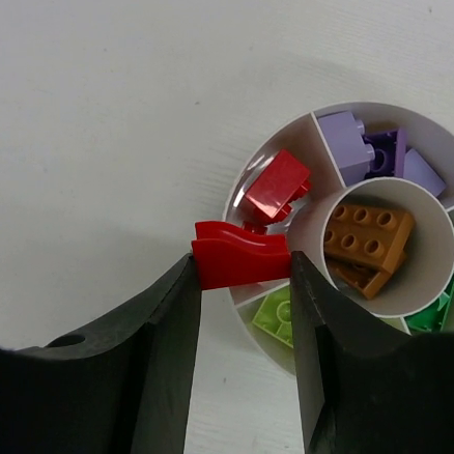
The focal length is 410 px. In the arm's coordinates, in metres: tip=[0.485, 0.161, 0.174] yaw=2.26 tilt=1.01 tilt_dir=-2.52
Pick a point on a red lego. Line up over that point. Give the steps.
Red lego: pixel (240, 255)
Where the gripper would land: (246, 261)
Offset right in the picture ≈ -0.002 m
Offset up in the picture ≈ 0.002 m
Picture right, in the arm's axes = (cos(yaw), sin(yaw)) = (cos(2.26), sin(2.26)) = (-0.636, 0.772)
Picture up, in the arm's axes = (-sin(yaw), cos(yaw)) = (-0.772, -0.636)
Move = offset right × picture right + offset up × picture up = -0.002 × (-0.636, 0.772) + 0.002 × (-0.772, -0.636) = (0.000, -0.003) m
Target = tip + move = (0.485, 0.161) + (0.000, -0.003) = (0.485, 0.158) m
Distance to move = √(0.000² + (-0.003)²) = 0.003 m
Lined up before the move (within 0.02 m)? 0.003 < 0.02, so yes
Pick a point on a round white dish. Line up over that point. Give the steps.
Round white dish: pixel (396, 112)
Where the gripper would land: (246, 261)
Offset right in the picture ≈ 0.082 m
Offset up in the picture ≈ 0.076 m
Picture right, in the arm's axes = (cos(yaw), sin(yaw)) = (cos(2.26), sin(2.26)) = (-0.636, 0.772)
Picture up, in the arm's axes = (-sin(yaw), cos(yaw)) = (-0.772, -0.636)
Move = offset right × picture right + offset up × picture up = 0.082 × (-0.636, 0.772) + 0.076 × (-0.772, -0.636) = (-0.111, 0.015) m
Target = tip + move = (0.485, 0.161) + (-0.111, 0.015) = (0.374, 0.176) m
Distance to move = √((-0.111)² + 0.015²) = 0.112 m
Lined up before the move (within 0.02 m)? 0.112 ≥ 0.02, so no
